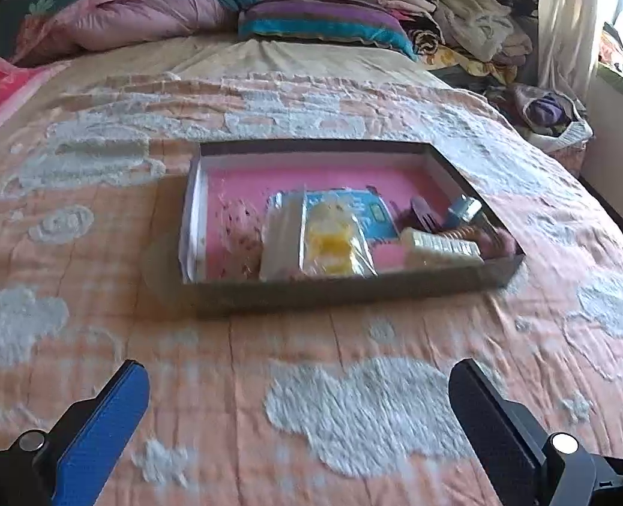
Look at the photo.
How far does the point at (x=338, y=208) sit from the white comb seen at (x=442, y=248)? Just about 10.3 cm.
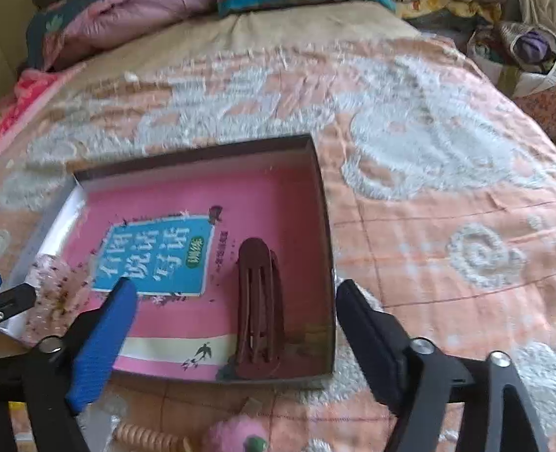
How far does the dark maroon hair clip seen at (x=258, y=309) sit from the shallow box seen at (x=326, y=226)? Just about 7.8 cm.
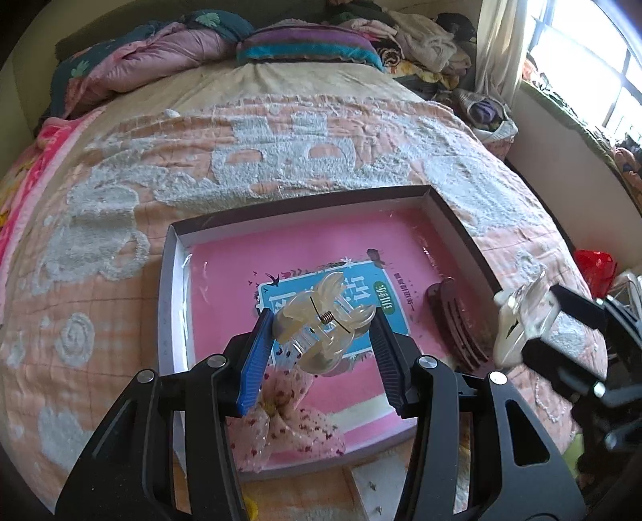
How far does the point at (x=129, y=346) sit from the shallow pink-lined tray seen at (x=453, y=218)? Just about 36.5 cm.
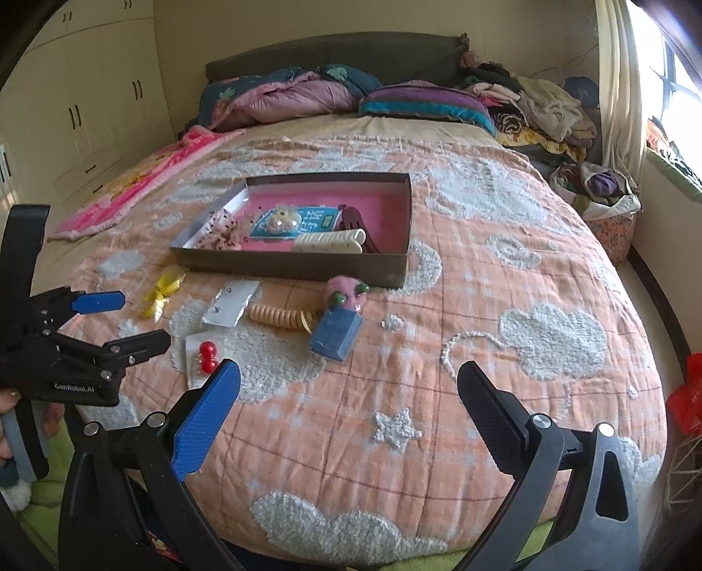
How far does the point at (x=195, y=407) sit from the red earrings seen at (x=207, y=356)? Just about 15.5 cm.
